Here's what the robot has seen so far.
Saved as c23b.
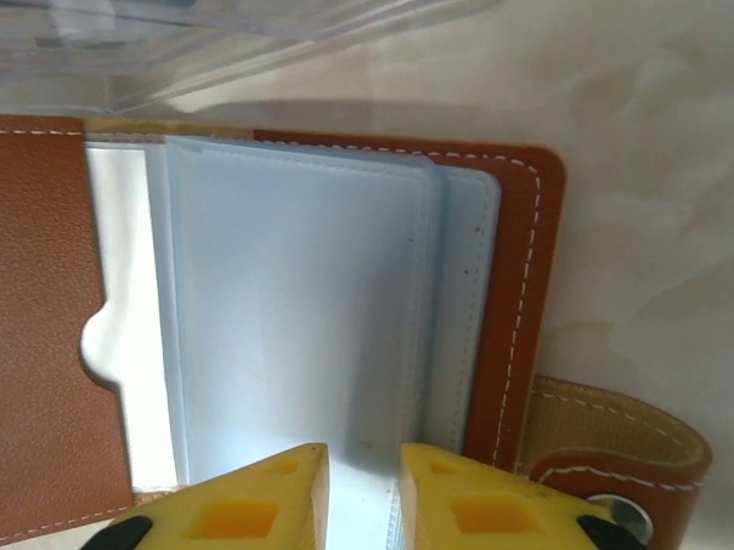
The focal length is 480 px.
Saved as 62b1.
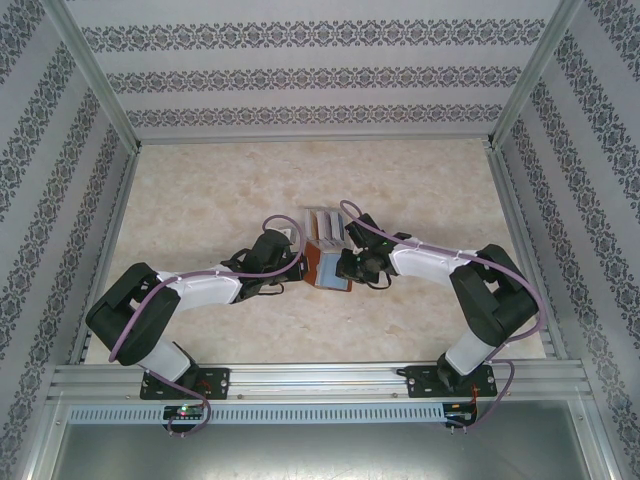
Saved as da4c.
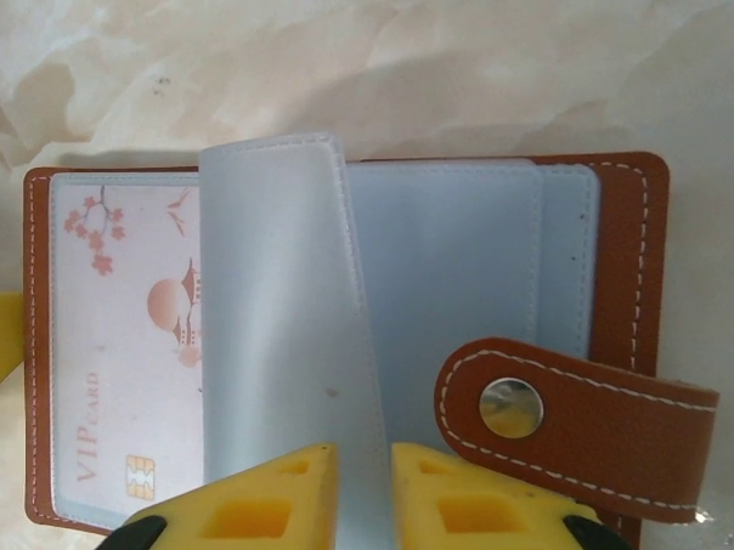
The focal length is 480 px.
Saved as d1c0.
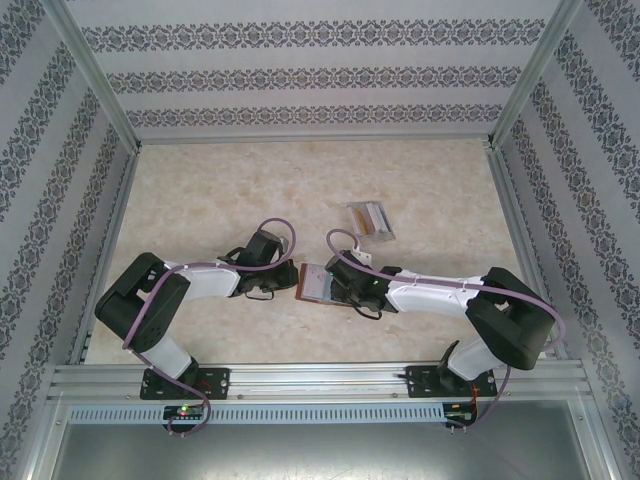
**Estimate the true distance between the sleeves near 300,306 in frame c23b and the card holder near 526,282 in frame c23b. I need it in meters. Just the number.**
0.04

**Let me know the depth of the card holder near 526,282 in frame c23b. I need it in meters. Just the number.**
0.08

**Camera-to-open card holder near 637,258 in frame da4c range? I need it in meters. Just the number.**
0.08

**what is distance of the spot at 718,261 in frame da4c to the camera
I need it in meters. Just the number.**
0.09

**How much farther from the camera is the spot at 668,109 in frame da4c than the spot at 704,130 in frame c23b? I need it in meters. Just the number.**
0.02

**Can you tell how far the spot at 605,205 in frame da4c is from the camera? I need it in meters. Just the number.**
0.08

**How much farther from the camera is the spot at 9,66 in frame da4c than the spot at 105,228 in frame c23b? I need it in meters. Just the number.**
0.04

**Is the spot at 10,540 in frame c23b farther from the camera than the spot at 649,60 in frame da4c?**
yes

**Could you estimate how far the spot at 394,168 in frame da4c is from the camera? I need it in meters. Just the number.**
0.10

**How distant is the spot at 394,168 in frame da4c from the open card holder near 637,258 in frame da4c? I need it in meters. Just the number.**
0.05

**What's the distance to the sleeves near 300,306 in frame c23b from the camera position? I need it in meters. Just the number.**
0.09

